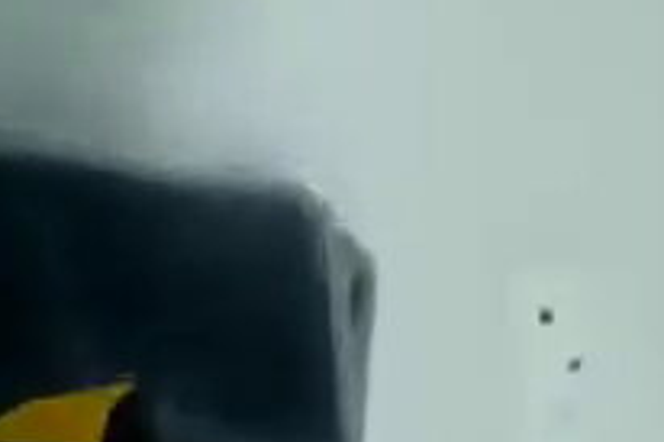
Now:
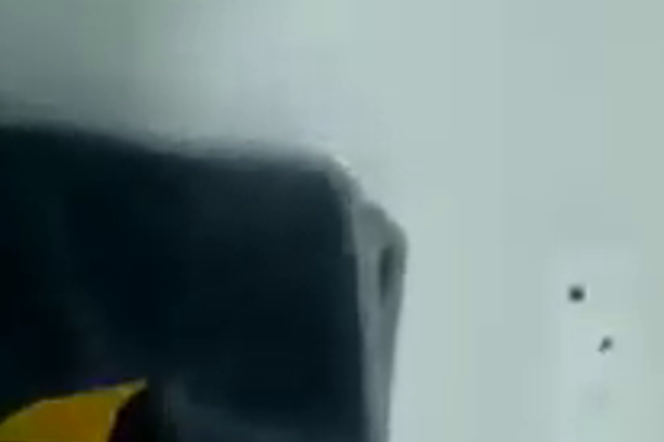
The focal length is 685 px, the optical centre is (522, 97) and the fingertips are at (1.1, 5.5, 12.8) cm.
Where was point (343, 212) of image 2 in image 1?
[315, 240]
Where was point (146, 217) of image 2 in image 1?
[124, 244]
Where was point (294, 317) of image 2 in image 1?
[268, 341]
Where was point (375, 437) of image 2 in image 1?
out of view
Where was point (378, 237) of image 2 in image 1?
[350, 263]
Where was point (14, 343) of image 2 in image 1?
[9, 366]
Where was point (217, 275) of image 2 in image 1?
[196, 295]
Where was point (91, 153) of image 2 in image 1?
[77, 180]
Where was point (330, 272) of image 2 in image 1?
[300, 301]
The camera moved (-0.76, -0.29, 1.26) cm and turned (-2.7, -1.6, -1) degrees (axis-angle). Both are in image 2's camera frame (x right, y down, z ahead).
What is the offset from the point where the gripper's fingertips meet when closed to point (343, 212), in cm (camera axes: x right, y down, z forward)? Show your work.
Same point in image 1: (315, 240)
Lens distortion: too large to triangulate
Depth ≈ 25.5 cm
Right of the camera ≈ -6.9 cm
Down from the camera ≈ 4.4 cm
Offset = (right, down, depth) − fingertips = (-6.9, 4.4, 25.5) − (1.1, 5.5, 12.8) = (-8.0, -1.1, 12.7) cm
Between the fingers? no
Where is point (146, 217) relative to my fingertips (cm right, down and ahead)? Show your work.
Same point in image 1: (124, 244)
Lens distortion: too large to triangulate
Depth ≈ 22.5 cm
Right of the camera ≈ -14.0 cm
Down from the camera ≈ 4.5 cm
Offset = (right, down, depth) − fingertips = (-14.0, 4.5, 22.5) − (1.1, 5.5, 12.8) = (-15.1, -1.0, 9.7) cm
Between the fingers? no
